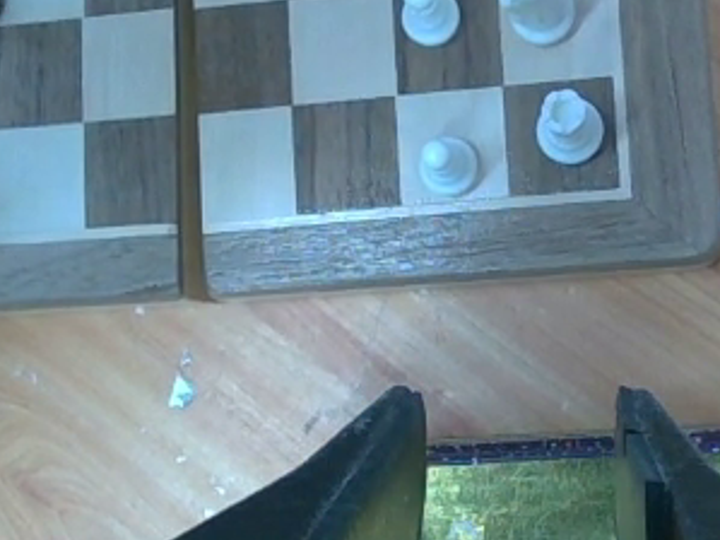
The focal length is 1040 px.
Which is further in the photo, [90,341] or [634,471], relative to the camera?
[90,341]

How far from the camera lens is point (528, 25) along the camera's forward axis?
27.4 centimetres

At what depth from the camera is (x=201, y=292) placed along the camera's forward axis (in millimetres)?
308

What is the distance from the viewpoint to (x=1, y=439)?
347 millimetres

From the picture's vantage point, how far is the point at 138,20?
315 mm

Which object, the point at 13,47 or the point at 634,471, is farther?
the point at 13,47

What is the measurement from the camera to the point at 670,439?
114 mm

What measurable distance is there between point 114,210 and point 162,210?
0.01 meters

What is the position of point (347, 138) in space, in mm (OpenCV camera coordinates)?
(-2, -36, 294)

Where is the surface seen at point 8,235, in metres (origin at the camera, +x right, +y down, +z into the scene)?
(-0.098, -0.010, 0.322)

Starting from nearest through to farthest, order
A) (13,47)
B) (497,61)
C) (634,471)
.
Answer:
1. (634,471)
2. (497,61)
3. (13,47)

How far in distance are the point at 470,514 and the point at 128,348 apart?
0.387 feet

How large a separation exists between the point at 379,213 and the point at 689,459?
0.617 ft

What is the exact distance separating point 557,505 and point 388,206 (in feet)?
0.32

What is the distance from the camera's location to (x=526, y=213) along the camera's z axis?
0.28 metres

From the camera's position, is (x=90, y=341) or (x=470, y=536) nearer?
(x=470, y=536)

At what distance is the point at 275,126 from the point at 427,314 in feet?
0.23

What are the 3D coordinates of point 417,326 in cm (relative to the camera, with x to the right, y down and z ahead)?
(1.8, 1.7, 31.1)

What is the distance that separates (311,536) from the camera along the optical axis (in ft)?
0.30

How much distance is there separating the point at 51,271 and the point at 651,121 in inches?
6.88

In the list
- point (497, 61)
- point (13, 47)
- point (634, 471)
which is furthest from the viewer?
point (13, 47)

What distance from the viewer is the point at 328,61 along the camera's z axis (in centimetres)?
29.8

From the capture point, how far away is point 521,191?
28.0cm
